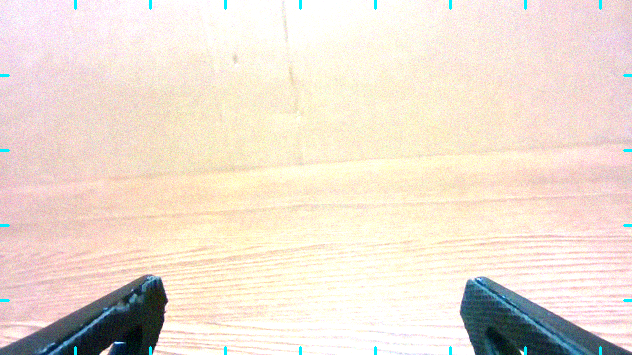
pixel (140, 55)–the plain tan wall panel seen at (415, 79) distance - 50.5 cm
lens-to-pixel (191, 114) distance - 62.9 cm
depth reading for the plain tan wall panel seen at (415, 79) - 56.6 cm
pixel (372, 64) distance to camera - 56.3 cm
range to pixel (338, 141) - 62.3 cm
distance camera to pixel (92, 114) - 64.9 cm
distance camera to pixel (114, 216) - 54.9 cm
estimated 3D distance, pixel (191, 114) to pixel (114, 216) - 23.4 cm
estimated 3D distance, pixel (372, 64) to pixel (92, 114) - 56.7 cm
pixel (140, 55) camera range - 59.1 cm
